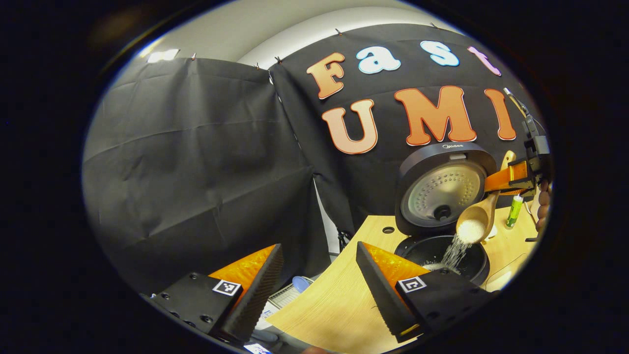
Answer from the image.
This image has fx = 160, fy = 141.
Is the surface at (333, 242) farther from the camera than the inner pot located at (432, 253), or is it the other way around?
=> the surface at (333, 242)
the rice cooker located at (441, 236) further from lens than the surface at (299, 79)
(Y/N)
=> N
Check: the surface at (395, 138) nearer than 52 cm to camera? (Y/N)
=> N
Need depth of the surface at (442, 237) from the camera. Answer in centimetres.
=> 27.0 cm
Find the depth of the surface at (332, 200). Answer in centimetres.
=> 113.7 cm
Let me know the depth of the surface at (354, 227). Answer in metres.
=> 1.183 m
